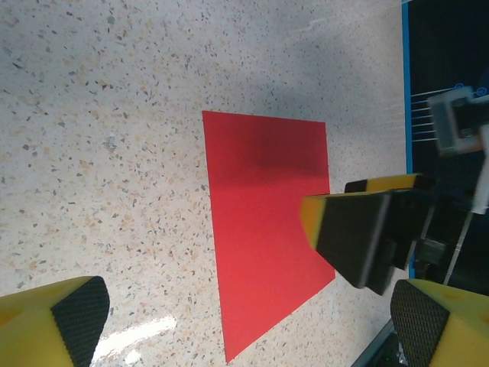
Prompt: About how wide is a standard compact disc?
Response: About 12 centimetres.

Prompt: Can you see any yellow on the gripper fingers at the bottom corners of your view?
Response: Yes, both have yellow parts.

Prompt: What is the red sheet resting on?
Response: The red sheet is lying on a pale speckled surface.

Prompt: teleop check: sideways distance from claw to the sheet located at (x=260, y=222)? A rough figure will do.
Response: Around 1 centimetre right.

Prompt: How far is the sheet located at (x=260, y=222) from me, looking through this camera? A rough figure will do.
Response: About 27 centimetres from the camera.

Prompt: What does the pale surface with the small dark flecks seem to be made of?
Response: It seems to be made of terrazzo or a similar speckled stone.

